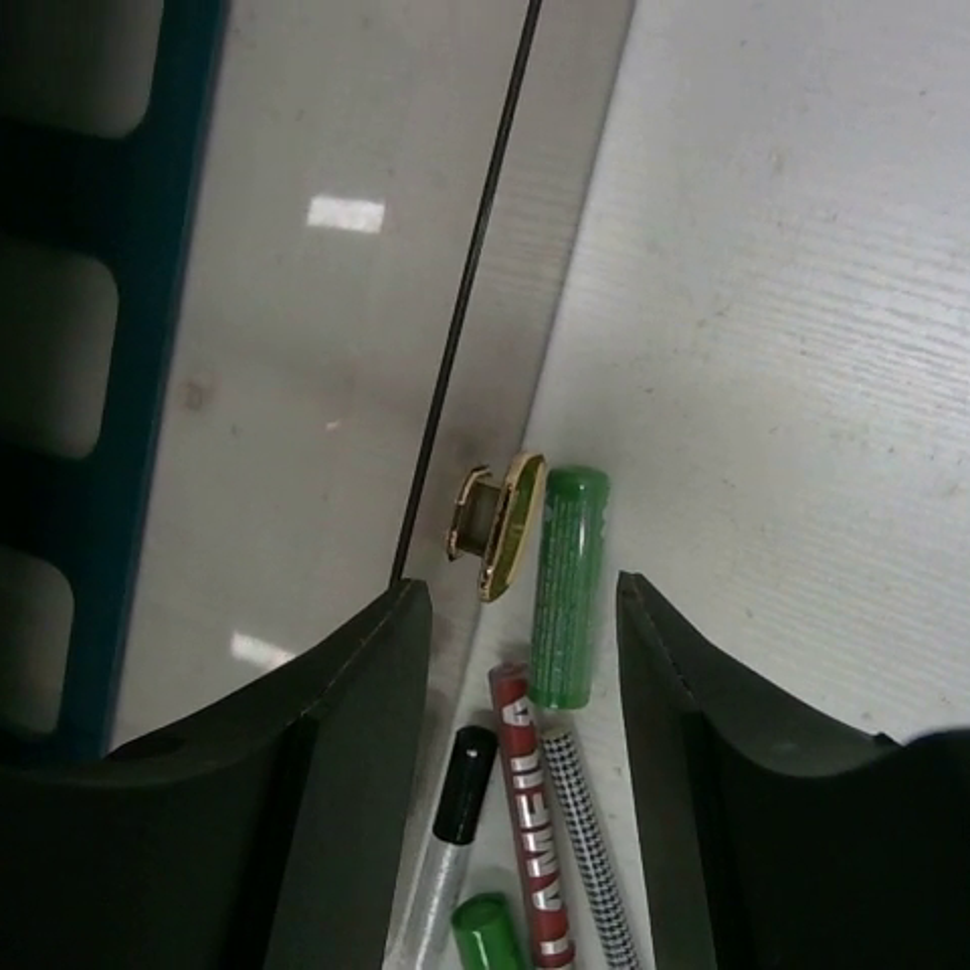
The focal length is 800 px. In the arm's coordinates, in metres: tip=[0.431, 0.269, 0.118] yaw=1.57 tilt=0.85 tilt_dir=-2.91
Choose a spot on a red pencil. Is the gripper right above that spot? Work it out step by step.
Red pencil: pixel (530, 819)
Going straight down, the gripper lands at: (603, 544)
Offset right in the picture ≈ -0.025 m
Offset up in the picture ≈ -0.085 m
Picture right, in the arm's axes = (cos(yaw), sin(yaw)) = (cos(1.57), sin(1.57)) = (0.001, 1.000)
Picture up, in the arm's axes = (-sin(yaw), cos(yaw)) = (-1.000, 0.001)
Move = offset right · picture right + offset up · picture up = -0.025 · (0.001, 1.000) + (-0.085) · (-1.000, 0.001) = (0.085, -0.025) m
New position = tip + move = (0.431, 0.269) + (0.085, -0.025) = (0.516, 0.244) m
Length of the move = √(0.085² + (-0.025)²) = 0.089 m
Lined up (within 0.02 m)? 0.089 ≥ 0.02, so no
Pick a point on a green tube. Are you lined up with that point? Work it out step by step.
Green tube: pixel (566, 587)
Going straight down, the gripper lands at: (603, 544)
Offset right in the picture ≈ -0.010 m
Offset up in the picture ≈ -0.012 m
Picture right, in the arm's axes = (cos(yaw), sin(yaw)) = (cos(1.57), sin(1.57)) = (0.001, 1.000)
Picture up, in the arm's axes = (-sin(yaw), cos(yaw)) = (-1.000, 0.001)
Move = offset right · picture right + offset up · picture up = -0.010 · (0.001, 1.000) + (-0.012) · (-1.000, 0.001) = (0.012, -0.010) m
New position = tip + move = (0.431, 0.269) + (0.012, -0.010) = (0.443, 0.259) m
Length of the move = √(0.012² + (-0.010)²) = 0.016 m
Lined up (within 0.02 m)? 0.016 < 0.02, so yes
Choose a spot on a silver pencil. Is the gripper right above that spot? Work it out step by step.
Silver pencil: pixel (449, 819)
Going straight down, the gripper lands at: (603, 544)
Offset right in the picture ≈ -0.052 m
Offset up in the picture ≈ -0.089 m
Picture right, in the arm's axes = (cos(yaw), sin(yaw)) = (cos(1.57), sin(1.57)) = (0.001, 1.000)
Picture up, in the arm's axes = (-sin(yaw), cos(yaw)) = (-1.000, 0.001)
Move = offset right · picture right + offset up · picture up = -0.052 · (0.001, 1.000) + (-0.089) · (-1.000, 0.001) = (0.089, -0.052) m
New position = tip + move = (0.431, 0.269) + (0.089, -0.052) = (0.520, 0.217) m
Length of the move = √(0.089² + (-0.052)²) = 0.103 m
Lined up (within 0.02 m)? 0.103 ≥ 0.02, so no
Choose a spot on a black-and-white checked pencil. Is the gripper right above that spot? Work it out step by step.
Black-and-white checked pencil: pixel (597, 859)
Going straight down, the gripper lands at: (603, 544)
Offset right in the picture ≈ -0.006 m
Offset up in the picture ≈ -0.099 m
Picture right, in the arm's axes = (cos(yaw), sin(yaw)) = (cos(1.57), sin(1.57)) = (0.001, 1.000)
Picture up, in the arm's axes = (-sin(yaw), cos(yaw)) = (-1.000, 0.001)
Move = offset right · picture right + offset up · picture up = -0.006 · (0.001, 1.000) + (-0.099) · (-1.000, 0.001) = (0.099, -0.006) m
New position = tip + move = (0.431, 0.269) + (0.099, -0.006) = (0.530, 0.263) m
Length of the move = √(0.099² + (-0.006)²) = 0.099 m
Lined up (within 0.02 m)? 0.099 ≥ 0.02, so no
